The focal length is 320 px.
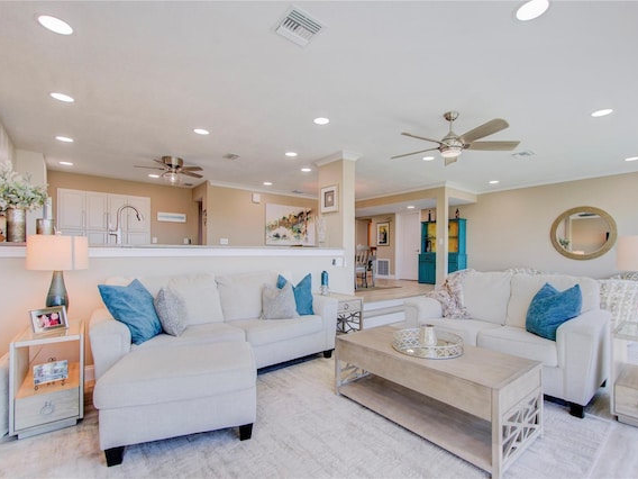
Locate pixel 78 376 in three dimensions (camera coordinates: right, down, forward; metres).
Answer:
(-1.68, 0.95, 2.27)

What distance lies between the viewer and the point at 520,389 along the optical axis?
1.69 m

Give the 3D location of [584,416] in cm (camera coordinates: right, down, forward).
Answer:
(182, 121, 210)

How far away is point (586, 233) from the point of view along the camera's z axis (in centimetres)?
594

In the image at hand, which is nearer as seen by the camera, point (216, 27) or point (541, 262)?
point (216, 27)

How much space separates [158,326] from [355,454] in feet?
5.88

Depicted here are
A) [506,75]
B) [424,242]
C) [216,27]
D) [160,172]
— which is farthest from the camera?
[424,242]

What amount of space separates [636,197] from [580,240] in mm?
1101

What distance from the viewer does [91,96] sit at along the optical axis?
3.02m

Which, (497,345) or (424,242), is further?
(424,242)

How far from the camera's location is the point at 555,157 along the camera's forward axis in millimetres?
4774

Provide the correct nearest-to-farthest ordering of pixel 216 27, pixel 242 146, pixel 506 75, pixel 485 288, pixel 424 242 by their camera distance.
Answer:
pixel 216 27
pixel 506 75
pixel 485 288
pixel 242 146
pixel 424 242

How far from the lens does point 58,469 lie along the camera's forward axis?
1687 millimetres

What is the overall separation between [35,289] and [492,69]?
4041mm

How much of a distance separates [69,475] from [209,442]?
667 mm

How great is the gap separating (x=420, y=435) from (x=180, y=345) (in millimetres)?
1794

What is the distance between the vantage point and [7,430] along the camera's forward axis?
1998 millimetres

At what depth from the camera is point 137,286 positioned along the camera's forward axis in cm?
269

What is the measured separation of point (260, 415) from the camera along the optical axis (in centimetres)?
220

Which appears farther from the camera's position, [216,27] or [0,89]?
[0,89]

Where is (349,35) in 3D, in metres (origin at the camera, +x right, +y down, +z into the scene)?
(0.20, -1.33, 2.06)

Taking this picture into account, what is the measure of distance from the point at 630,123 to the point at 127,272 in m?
5.56

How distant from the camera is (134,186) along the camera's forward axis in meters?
6.73
